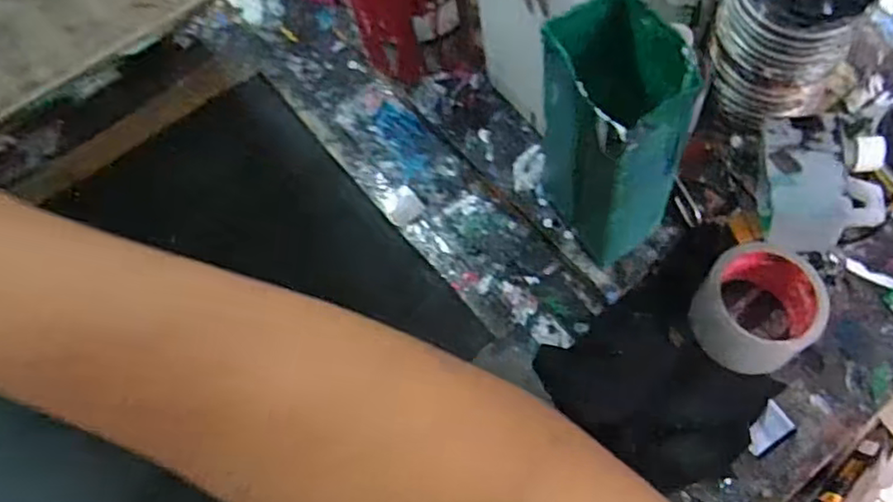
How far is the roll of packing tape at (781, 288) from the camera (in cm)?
49.5
